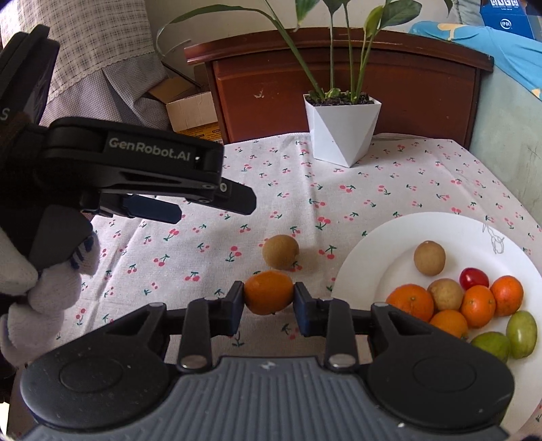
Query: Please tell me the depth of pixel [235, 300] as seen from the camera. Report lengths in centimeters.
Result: Approximately 10.8 centimeters.
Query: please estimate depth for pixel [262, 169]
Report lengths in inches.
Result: Approximately 12.7 inches.
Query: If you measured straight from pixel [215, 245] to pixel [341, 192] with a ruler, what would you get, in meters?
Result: Approximately 0.144 meters.
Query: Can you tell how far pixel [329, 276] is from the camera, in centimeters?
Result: Approximately 18.7 centimeters.
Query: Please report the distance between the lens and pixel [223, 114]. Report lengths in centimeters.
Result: Approximately 36.7 centimeters.
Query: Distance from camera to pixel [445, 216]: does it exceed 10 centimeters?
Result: Yes.
